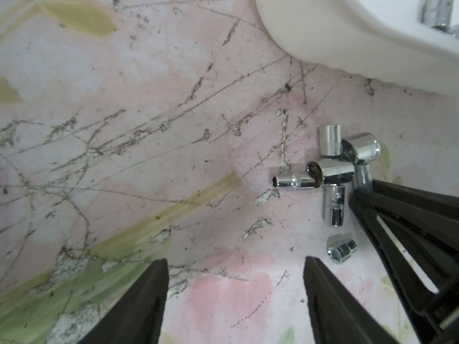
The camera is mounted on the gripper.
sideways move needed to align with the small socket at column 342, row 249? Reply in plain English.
The lateral offset of the small socket at column 342, row 249 from the gripper fingertips is 7.2 cm to the right.
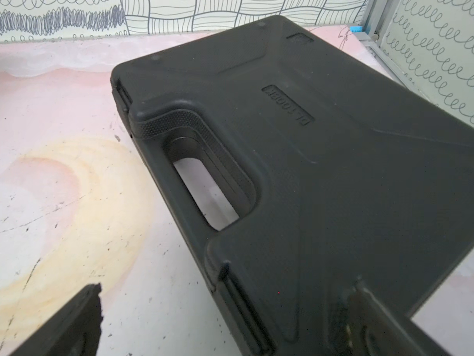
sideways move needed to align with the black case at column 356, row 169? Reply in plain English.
The lateral offset of the black case at column 356, row 169 from the gripper fingertips is 7.7 cm to the right.
